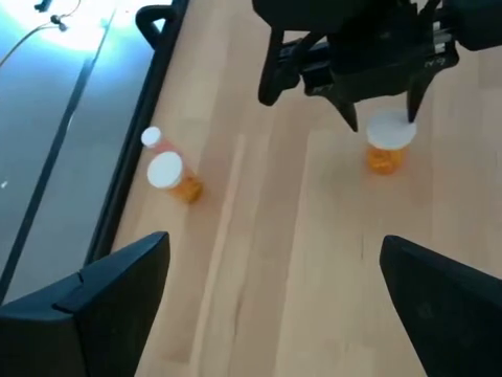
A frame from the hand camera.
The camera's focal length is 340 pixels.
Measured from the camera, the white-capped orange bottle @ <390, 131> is 325 mm away.
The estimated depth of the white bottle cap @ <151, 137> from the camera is 419 mm.
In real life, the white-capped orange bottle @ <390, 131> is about 70 mm long.
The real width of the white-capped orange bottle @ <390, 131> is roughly 41 mm.
